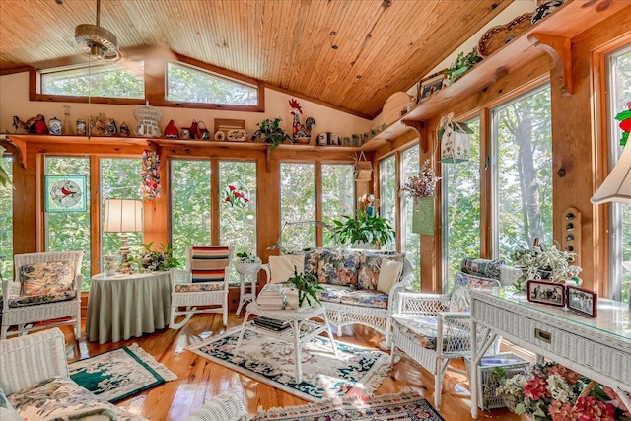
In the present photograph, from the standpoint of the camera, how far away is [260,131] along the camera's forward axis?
4469 millimetres

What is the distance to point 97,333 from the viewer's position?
3.23 m

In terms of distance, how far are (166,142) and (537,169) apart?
167 inches

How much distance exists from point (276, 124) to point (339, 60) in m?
1.34

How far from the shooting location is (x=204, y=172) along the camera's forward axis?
15.2 feet

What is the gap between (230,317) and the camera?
13.2 feet

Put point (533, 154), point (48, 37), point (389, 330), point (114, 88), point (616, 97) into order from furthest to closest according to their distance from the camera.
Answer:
point (114, 88)
point (48, 37)
point (389, 330)
point (533, 154)
point (616, 97)

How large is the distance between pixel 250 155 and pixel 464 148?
3.11m

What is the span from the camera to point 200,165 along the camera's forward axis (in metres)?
4.62

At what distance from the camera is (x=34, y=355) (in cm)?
152

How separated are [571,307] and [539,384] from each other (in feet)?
1.35

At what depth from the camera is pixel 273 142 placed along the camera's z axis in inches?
173

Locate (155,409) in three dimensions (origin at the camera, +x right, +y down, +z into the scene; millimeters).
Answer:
(-1065, 1324, 2090)

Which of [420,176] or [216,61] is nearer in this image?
[420,176]

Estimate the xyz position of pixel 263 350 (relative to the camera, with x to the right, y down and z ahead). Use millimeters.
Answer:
(-487, 1318, 2959)

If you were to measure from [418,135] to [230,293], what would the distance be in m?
3.28

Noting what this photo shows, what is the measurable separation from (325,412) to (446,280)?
1782 millimetres

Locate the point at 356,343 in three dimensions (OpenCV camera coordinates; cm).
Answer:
(41, 134, 315)

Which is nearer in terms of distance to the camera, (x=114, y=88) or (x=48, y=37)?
(x=48, y=37)

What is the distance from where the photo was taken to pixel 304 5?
8.82 feet

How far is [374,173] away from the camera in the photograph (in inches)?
189

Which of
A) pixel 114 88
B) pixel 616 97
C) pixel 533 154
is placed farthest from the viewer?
pixel 114 88

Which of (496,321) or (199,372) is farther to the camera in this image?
(199,372)
